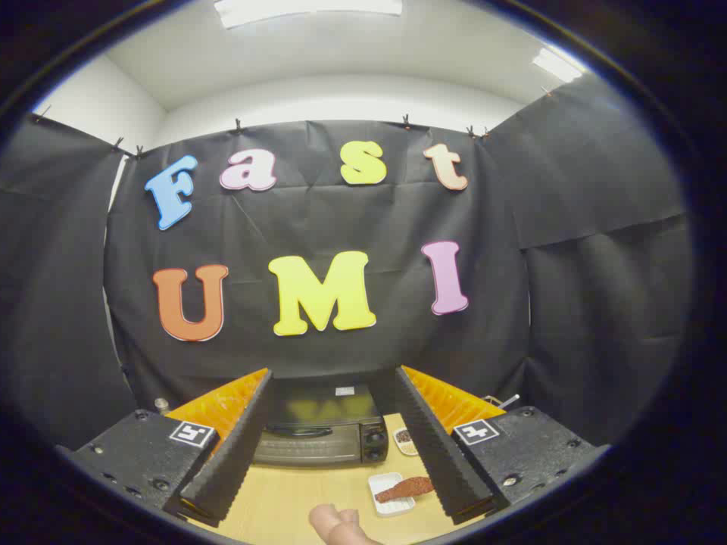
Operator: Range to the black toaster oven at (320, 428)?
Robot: 38.0 centimetres
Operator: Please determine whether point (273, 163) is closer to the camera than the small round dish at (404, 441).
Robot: nope
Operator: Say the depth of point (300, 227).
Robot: 82.0 centimetres
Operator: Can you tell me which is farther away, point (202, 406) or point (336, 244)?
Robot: point (336, 244)
